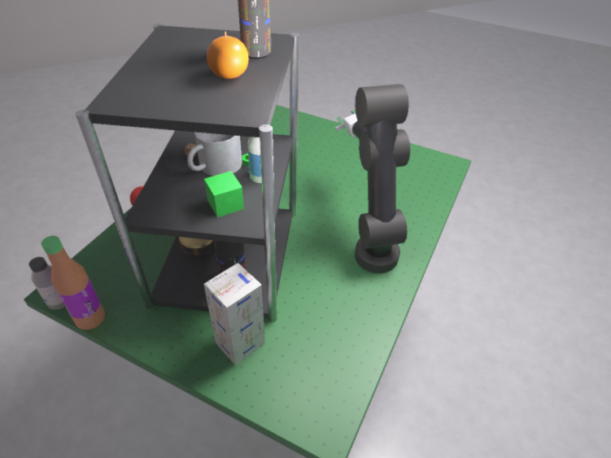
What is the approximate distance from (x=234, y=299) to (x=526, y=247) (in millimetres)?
2002

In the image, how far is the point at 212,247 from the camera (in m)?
1.078

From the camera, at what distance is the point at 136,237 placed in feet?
3.714

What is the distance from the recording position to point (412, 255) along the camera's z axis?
111.9 cm

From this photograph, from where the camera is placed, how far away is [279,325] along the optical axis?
963 millimetres

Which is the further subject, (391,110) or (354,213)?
(354,213)

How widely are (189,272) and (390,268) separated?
459 millimetres

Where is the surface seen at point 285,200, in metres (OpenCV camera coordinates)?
(-0.055, -0.077, 1.249)

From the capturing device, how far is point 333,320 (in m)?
0.976

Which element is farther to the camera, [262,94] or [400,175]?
[400,175]

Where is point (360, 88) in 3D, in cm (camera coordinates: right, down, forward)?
(11.1, -28.3, 92.8)

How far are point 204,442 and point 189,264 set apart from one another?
2.869 ft

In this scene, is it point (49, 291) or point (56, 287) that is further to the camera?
point (49, 291)

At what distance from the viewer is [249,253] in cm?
108.4

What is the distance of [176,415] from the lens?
1.672 metres

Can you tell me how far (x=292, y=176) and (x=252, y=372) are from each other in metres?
0.470

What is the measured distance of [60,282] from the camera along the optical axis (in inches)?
33.05
